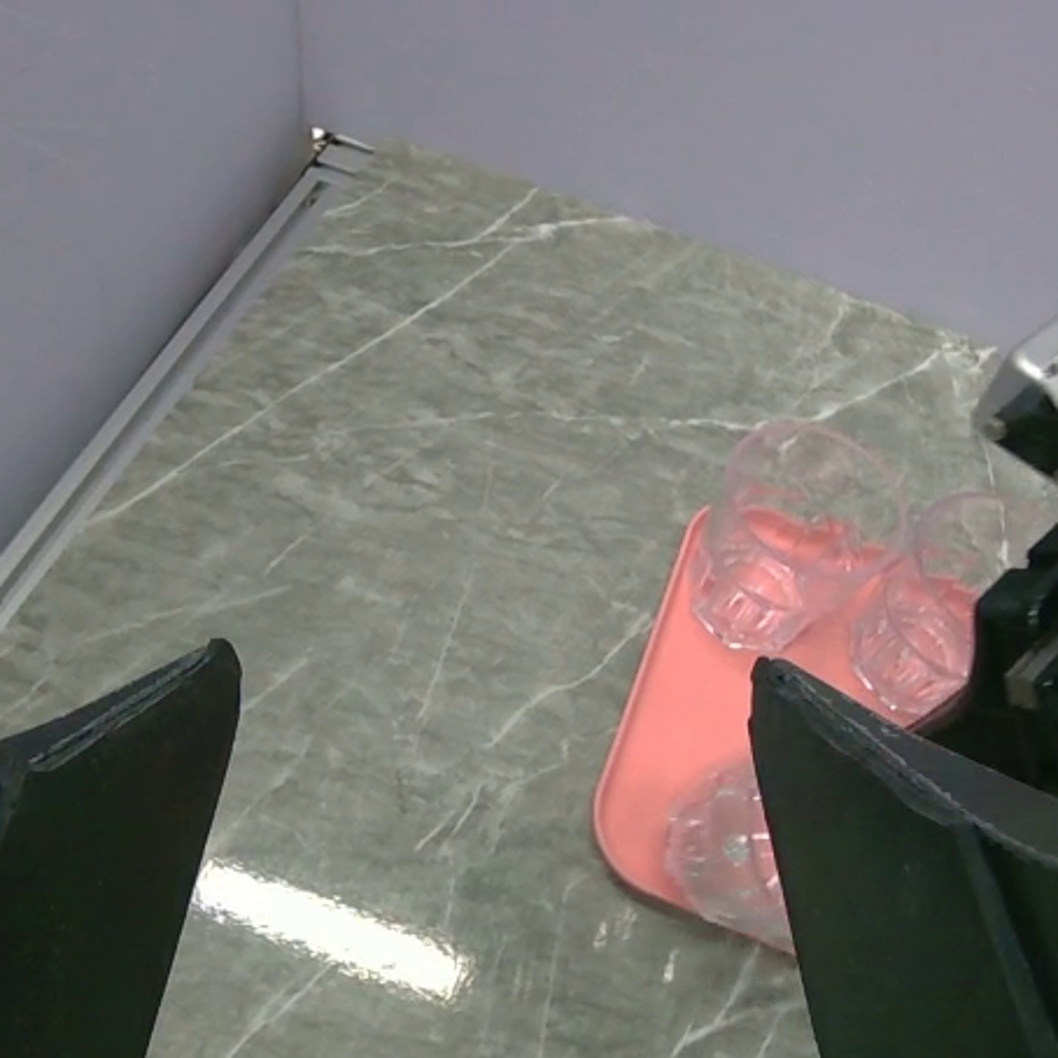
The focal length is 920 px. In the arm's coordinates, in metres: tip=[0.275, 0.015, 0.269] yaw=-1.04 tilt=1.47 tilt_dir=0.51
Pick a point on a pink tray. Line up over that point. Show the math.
Pink tray: at (683, 728)
Going straight down, the gripper lands at: (404, 964)
Gap right in the image: about 0.122 m
Gap up in the image: about 0.108 m
Image right, in the arm's axes = (cos(yaw), sin(yaw)) = (cos(-1.04), sin(-1.04)) = (0.506, -0.862)
Image up, in the arm's axes = (-sin(yaw), cos(yaw)) = (0.862, 0.506)
Move = gap right * image right + gap up * image up = 0.122 * (0.506, -0.862) + 0.108 * (0.862, 0.506) = (0.155, -0.051) m
Goal = tip + move = (0.275, 0.015) + (0.155, -0.051) = (0.430, -0.036) m
Length of the move = sqrt(0.155^2 + (-0.051)^2) = 0.163 m
Lined up to begin with (within 0.02 m)? 0.163 >= 0.02, so no
